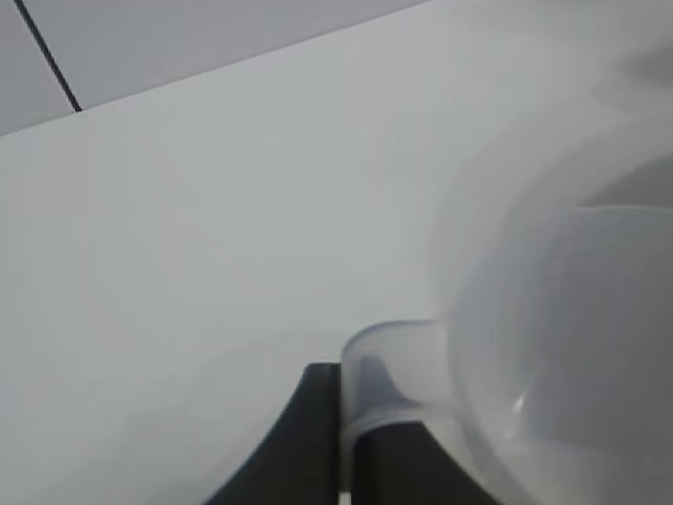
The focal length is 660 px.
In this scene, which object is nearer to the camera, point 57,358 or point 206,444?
point 206,444

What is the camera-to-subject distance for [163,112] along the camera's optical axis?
344 millimetres

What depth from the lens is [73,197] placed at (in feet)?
0.99

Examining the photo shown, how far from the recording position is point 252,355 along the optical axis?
22.2cm

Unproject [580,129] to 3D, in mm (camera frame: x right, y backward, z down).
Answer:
(104, -279, -53)

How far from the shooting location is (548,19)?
0.35 m

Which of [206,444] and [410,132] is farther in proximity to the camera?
[410,132]

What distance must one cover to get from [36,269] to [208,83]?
0.461ft

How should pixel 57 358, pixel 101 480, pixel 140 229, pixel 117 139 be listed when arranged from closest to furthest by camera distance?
pixel 101 480, pixel 57 358, pixel 140 229, pixel 117 139

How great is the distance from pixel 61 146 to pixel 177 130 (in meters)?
0.06

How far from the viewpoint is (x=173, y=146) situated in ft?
1.05

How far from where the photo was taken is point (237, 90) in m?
0.35

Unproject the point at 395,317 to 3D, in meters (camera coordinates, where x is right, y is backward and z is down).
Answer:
(0.020, -0.223, 0.022)

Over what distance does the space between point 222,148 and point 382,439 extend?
0.24 metres

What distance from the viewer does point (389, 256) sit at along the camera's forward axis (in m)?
0.24

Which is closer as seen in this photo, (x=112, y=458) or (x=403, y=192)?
(x=112, y=458)

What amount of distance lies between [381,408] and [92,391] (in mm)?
154

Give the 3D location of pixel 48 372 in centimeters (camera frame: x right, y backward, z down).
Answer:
(-10.0, -23.2, 4.2)

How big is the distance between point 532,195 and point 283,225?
3.91 inches

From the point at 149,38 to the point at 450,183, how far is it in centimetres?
18.1

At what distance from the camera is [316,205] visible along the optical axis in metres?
0.27

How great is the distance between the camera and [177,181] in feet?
0.98

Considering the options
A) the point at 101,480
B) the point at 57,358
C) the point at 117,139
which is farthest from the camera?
the point at 117,139
